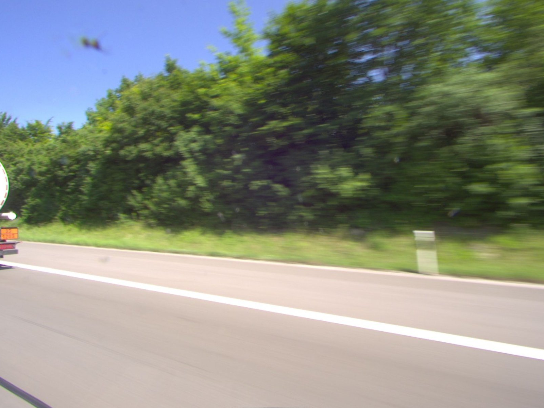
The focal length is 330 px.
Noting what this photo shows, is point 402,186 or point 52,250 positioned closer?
point 402,186

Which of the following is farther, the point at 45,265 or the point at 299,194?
the point at 299,194

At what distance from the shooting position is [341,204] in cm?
1352

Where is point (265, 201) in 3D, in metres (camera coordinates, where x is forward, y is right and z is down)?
(15.45, -0.30, -0.09)

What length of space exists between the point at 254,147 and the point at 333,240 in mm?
6395

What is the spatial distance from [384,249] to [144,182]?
16.2 m

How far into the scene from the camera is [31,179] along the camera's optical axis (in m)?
28.0

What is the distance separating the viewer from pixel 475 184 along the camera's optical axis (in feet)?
37.8

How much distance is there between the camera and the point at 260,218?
16054 mm

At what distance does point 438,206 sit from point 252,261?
682 centimetres

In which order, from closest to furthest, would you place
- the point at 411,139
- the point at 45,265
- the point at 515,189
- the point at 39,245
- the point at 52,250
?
the point at 45,265, the point at 515,189, the point at 411,139, the point at 52,250, the point at 39,245

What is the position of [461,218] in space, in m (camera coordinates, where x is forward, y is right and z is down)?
(11.75, 6.68, 0.49)

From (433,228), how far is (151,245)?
1169 cm

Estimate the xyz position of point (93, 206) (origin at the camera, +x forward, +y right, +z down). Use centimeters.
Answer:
(2263, -1212, 20)

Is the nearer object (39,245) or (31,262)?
(31,262)

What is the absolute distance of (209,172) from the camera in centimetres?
1799

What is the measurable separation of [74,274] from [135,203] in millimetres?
12856

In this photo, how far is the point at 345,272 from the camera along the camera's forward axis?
29.0 feet

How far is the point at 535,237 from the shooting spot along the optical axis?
10.2 m

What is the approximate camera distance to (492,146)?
10.7m

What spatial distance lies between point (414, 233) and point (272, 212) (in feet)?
19.2

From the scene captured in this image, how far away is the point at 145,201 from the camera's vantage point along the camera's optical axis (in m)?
20.4

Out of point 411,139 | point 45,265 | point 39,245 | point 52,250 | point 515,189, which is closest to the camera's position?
point 45,265
